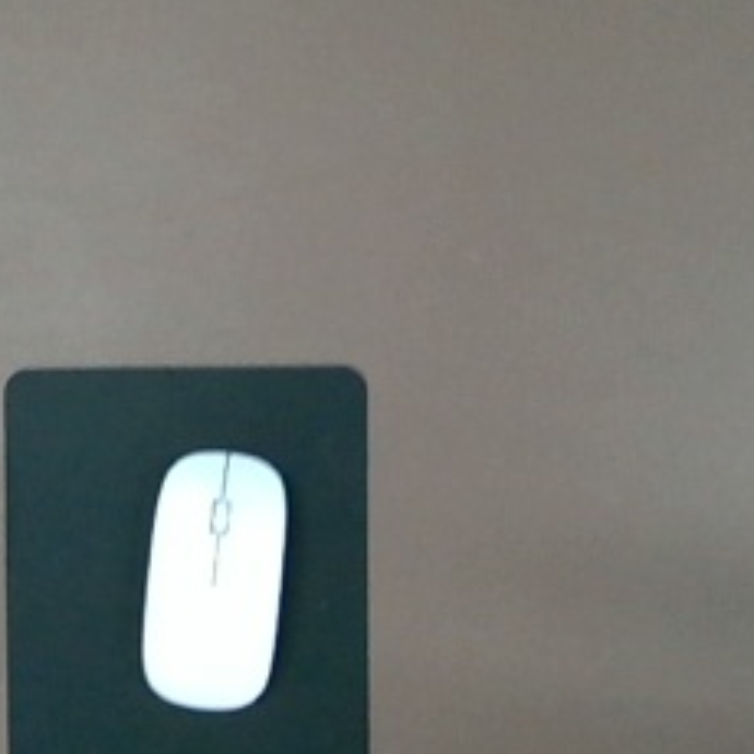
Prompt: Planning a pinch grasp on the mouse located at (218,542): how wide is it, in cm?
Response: 5.8

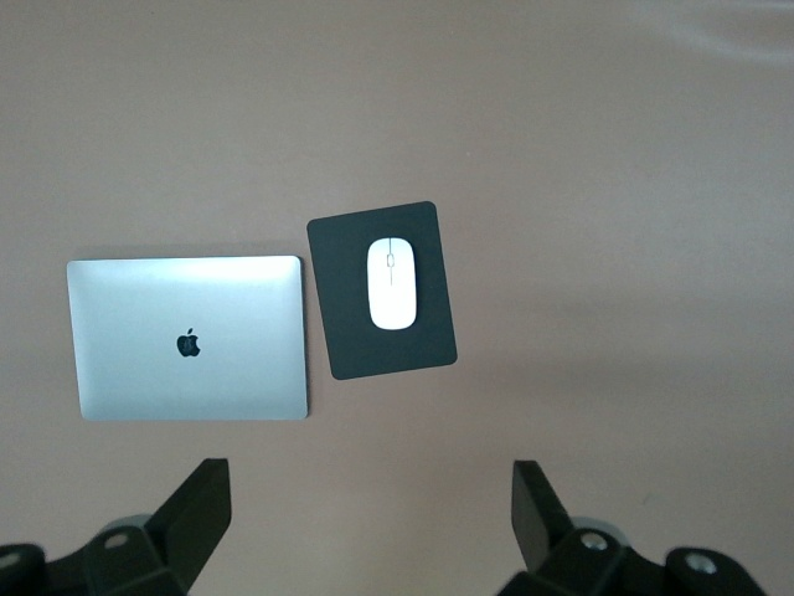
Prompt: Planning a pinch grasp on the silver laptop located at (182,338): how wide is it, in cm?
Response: 20.8

